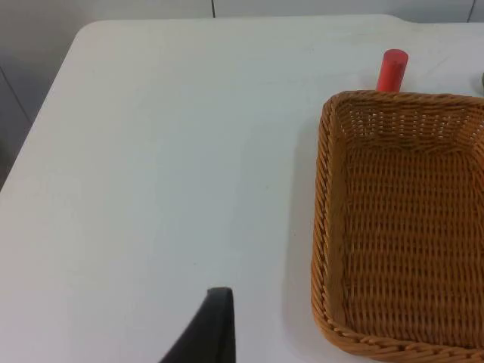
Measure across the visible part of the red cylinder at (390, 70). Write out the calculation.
Actual size ≈ 2.9 cm
Endpoints: (381, 68), (404, 73)
Size in pixels = sqrt((404 - 381)^2 + (73 - 68)^2) = 24 px
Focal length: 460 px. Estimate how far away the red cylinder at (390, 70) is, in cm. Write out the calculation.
Distance = focal length * actual size / size in pixels = 460 * 2.9 / 24 = 55.6 cm
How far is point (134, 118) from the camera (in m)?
0.622
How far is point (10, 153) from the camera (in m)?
1.052
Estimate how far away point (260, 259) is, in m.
0.468
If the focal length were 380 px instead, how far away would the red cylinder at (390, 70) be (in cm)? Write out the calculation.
Distance = focal length * actual size / size in pixels = 380 * 2.9 / 24 = 45.9 cm
